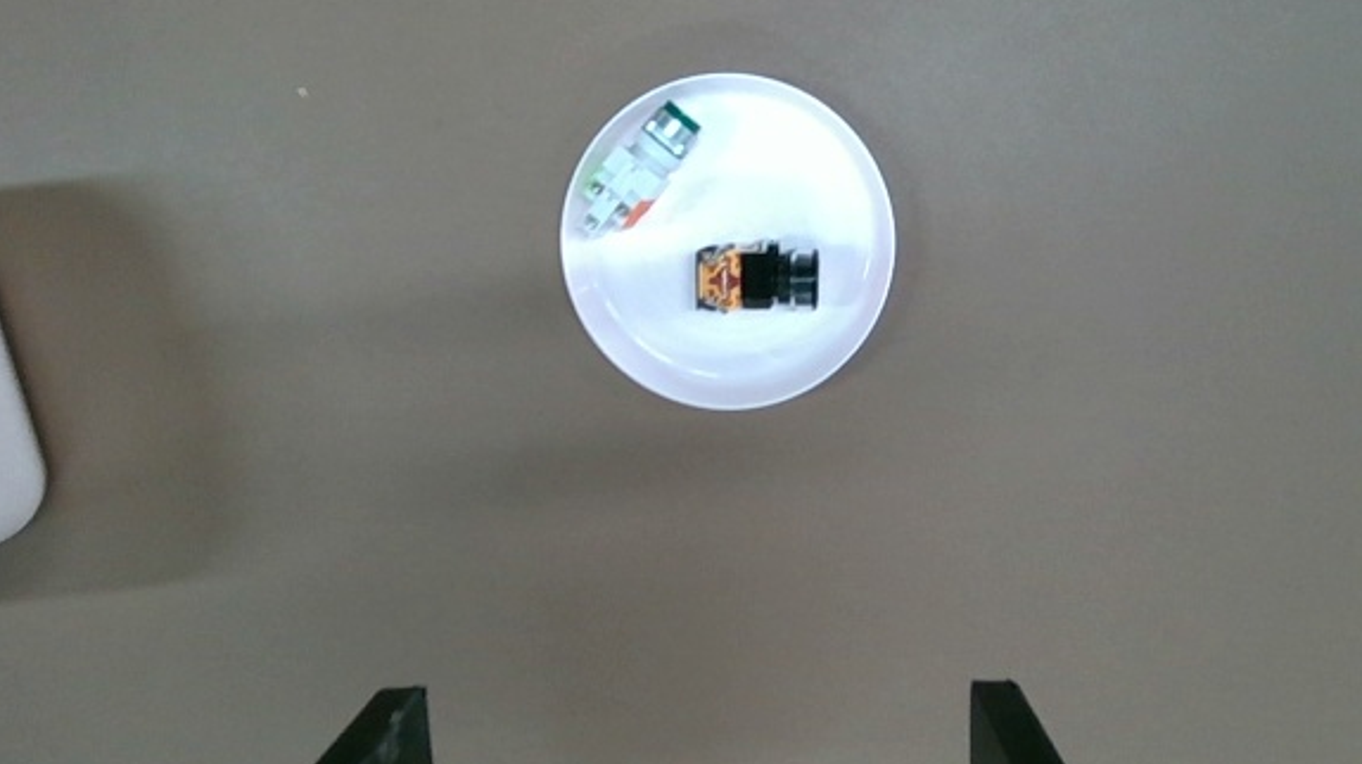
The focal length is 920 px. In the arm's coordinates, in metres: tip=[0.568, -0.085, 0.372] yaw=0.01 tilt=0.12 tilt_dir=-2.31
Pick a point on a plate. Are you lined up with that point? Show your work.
Plate: pixel (826, 340)
Going straight down, the gripper lands at: (788, 338)
Gap right in the picture ≈ 0.022 m
Gap up in the picture ≈ 0.000 m
Picture right, in the arm's axes = (cos(yaw), sin(yaw)) = (cos(0.01), sin(0.01)) = (1.000, 0.010)
Picture up, in the arm's axes = (-sin(yaw), cos(yaw)) = (-0.010, 1.000)
Move = gap right × picture right + gap up × picture up = 0.022 × (1.000, 0.010) + 0.000 × (-0.010, 1.000) = (0.022, 0.000) m
Target = tip + move = (0.568, -0.085) + (0.022, 0.000) = (0.590, -0.085) m
Distance to move = √(0.022² + 0.000²) = 0.022 m
Lined up (within 0.02 m)? 0.022 ≥ 0.02, so no
